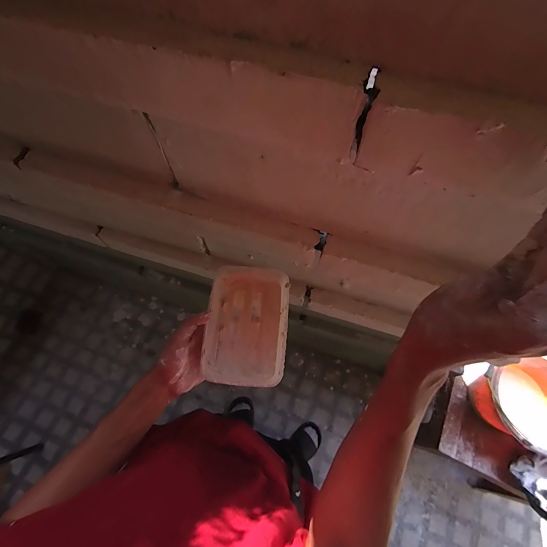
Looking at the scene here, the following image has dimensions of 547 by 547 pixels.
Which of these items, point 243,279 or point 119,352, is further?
point 119,352

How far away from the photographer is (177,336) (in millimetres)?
400

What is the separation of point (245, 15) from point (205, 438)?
20.36 inches

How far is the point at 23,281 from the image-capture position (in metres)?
1.466

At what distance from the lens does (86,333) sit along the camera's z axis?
1.474 meters

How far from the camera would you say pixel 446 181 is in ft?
0.978

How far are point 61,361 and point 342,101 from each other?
5.568 ft

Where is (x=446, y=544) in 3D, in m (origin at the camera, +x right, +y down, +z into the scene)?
(0.725, 1.132, 1.235)

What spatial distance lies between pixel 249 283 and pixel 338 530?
32.3 centimetres

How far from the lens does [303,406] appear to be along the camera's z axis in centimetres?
142.1

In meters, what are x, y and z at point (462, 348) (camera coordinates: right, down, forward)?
(0.136, 0.054, 0.213)

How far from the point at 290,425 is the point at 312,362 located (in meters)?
0.308

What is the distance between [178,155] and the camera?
468mm

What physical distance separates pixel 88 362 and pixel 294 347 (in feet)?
3.294

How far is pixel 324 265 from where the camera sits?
0.543m

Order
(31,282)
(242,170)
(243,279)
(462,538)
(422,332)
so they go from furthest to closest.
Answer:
(31,282)
(462,538)
(243,279)
(242,170)
(422,332)

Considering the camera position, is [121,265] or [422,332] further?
[121,265]

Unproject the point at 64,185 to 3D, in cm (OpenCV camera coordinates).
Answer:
(-41.9, -17.6, 59.2)

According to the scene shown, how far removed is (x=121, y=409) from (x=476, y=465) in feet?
3.633

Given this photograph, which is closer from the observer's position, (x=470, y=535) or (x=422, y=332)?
(x=422, y=332)

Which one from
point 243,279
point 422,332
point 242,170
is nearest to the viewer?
point 422,332

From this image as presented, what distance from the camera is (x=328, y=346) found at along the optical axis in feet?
4.905

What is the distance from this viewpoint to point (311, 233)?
0.532 m
